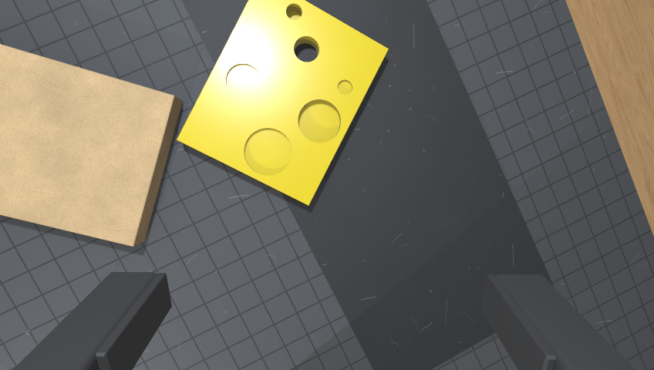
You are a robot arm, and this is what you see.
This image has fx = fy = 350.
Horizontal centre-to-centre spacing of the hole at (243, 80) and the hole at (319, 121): 8.9 cm
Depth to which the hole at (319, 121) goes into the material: 0.9 cm
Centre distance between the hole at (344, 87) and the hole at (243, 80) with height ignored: 10.6 cm
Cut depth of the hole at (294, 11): 1.8 cm
